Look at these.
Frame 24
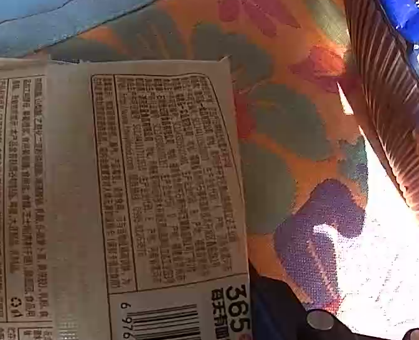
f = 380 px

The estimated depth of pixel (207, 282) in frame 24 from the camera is 0.100m.
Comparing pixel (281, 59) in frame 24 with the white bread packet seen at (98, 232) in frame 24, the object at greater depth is pixel (281, 59) in frame 24.
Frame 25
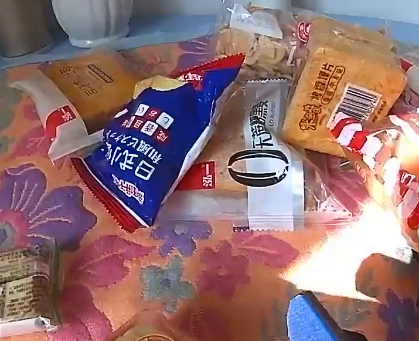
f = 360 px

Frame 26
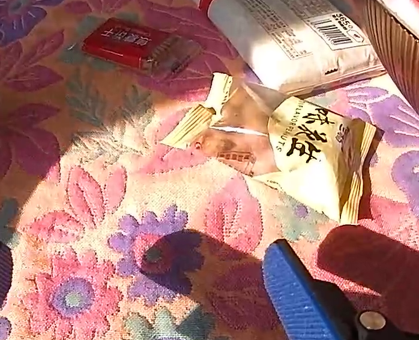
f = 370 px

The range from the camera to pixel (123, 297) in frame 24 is 0.092m.
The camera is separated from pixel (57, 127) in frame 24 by 0.105m.
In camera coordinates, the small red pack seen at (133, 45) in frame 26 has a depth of 0.228m.
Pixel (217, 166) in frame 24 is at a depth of 0.115m.
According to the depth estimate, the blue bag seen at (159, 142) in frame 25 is 0.193m from the camera.
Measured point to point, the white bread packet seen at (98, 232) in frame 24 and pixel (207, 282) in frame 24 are 0.032m apart.
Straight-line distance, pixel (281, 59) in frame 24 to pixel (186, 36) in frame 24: 0.045m.
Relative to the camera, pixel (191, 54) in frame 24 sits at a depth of 0.160m.
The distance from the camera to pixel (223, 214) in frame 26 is 0.169m.
